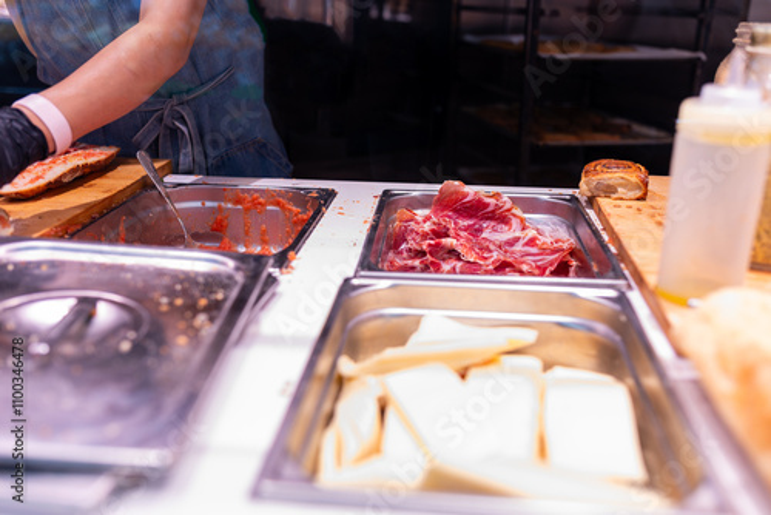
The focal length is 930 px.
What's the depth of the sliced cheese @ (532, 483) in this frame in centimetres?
About 59.0 cm from the camera.
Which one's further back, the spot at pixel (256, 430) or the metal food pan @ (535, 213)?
I think the metal food pan @ (535, 213).
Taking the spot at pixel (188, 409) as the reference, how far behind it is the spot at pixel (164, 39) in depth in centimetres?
43.3 cm farther.
